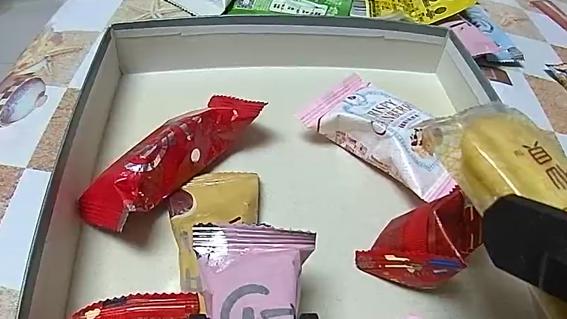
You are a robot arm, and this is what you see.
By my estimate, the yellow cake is 10 cm from the camera.
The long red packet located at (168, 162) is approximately 3 cm in width.
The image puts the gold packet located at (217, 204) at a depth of 18 cm.
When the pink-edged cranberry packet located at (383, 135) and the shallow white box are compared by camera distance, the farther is the shallow white box.
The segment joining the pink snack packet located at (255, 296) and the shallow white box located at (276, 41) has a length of 17 cm.
